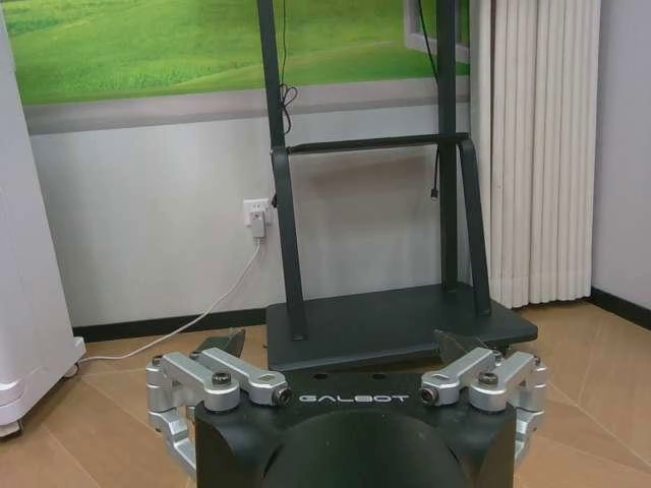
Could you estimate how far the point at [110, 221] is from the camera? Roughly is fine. 1.3 m
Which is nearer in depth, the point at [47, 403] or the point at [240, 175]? The point at [47, 403]
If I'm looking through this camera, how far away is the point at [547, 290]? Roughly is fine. 1.3 m
